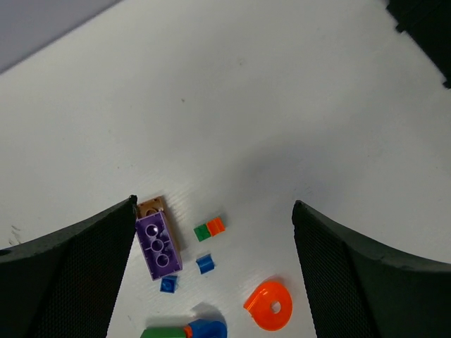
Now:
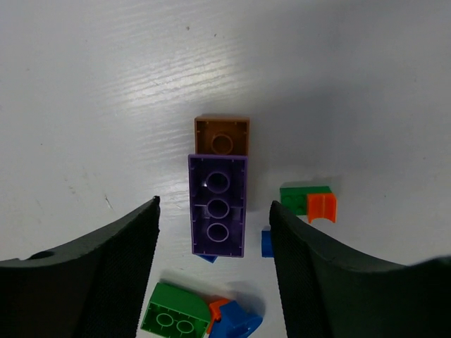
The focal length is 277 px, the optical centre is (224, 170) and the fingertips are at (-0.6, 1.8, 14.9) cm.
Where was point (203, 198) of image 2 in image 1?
[148, 243]
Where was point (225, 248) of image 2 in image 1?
[169, 268]
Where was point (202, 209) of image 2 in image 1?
[150, 251]
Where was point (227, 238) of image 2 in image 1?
[169, 261]
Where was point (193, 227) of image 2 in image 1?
[147, 261]
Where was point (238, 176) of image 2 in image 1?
[161, 223]
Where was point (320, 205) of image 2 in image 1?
[215, 226]
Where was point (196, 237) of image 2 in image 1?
[151, 268]
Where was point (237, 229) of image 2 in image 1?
[171, 253]
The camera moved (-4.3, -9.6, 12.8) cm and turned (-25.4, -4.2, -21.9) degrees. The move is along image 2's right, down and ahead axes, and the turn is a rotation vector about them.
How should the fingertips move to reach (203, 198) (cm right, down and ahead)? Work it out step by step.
In image 1: (148, 243)
Lens distortion: small
Corrected for the turn = (148, 243) rotated by (25.4, 4.2, 21.9) degrees = (171, 91)
Disparity in y = 91 - 198 = -107 px
Pixels from centre = 91 - 170 = -79 px
Depth = (focal length × move down - pixels from centre × move ahead) / disparity = (277 × (-9.6) - (-79) × 12.8) / (-107) = (-2659.2 - (-1011.2)) / (-107) = -1648 / (-107) = 15.4 cm
Right of the camera = (x - centre x) × depth / focal length = (203 - 224) × 15.4 / 277 = -1.2 cm
Down from the camera = (y - centre y) × depth / focal length = (198 - 170) × 15.4 / 277 = 1.6 cm
Offset = (right, down, depth) - fingertips = (-1.2, 1.6, 15.4) - (-0.6, 1.8, 14.9) = (-0.6, -0.2, 0.5) cm
Between the fingers? yes
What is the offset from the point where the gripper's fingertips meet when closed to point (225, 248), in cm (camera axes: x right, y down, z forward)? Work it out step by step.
In image 1: (169, 268)
Lens distortion: small
Corrected for the turn = (169, 268) rotated by (25.4, 4.2, 21.9) degrees = (183, 121)
Disparity in y = 121 - 248 = -127 px
Pixels from centre = 121 - 170 = -49 px
Depth = (focal length × move down - pixels from centre × move ahead) / disparity = (277 × (-9.6) - (-49) × 12.8) / (-127) = (-2659.2 - (-627.2)) / (-127) = -2032 / (-127) = 16.0 cm
Right of the camera = (x - centre x) × depth / focal length = (225 - 224) × 16.0 / 277 = 0.1 cm
Down from the camera = (y - centre y) × depth / focal length = (248 - 170) × 16.0 / 277 = 4.5 cm
Offset = (right, down, depth) - fingertips = (0.1, 4.5, 16.0) - (-0.6, 1.8, 14.9) = (0.7, 2.7, 1.1) cm
Between the fingers? no
